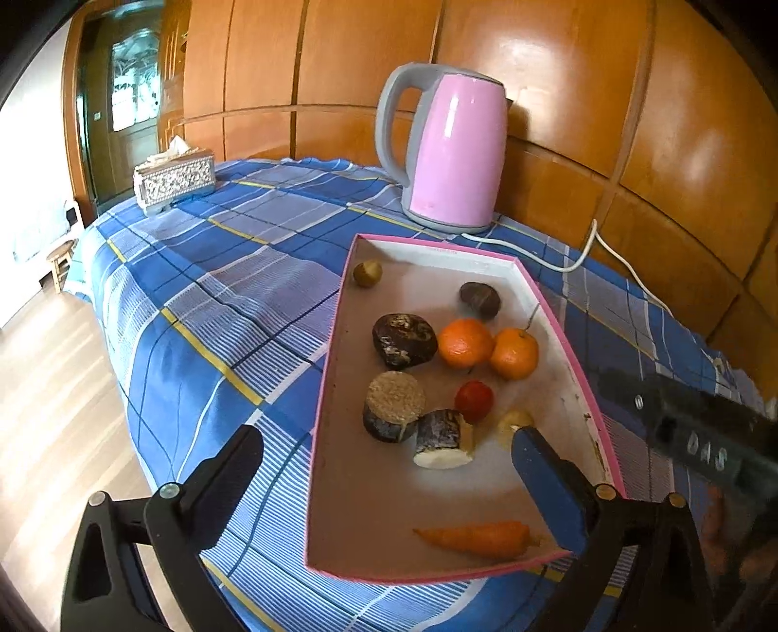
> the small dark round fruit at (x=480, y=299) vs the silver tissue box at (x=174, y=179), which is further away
The silver tissue box
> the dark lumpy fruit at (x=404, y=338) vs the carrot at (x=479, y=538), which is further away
The dark lumpy fruit
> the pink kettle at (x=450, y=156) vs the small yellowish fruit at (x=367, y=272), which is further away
The pink kettle
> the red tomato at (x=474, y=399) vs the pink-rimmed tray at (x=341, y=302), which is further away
The pink-rimmed tray
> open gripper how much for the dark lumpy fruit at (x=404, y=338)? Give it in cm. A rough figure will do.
Around 4 centimetres
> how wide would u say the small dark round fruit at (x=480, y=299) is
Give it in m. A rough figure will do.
Around 0.04 metres
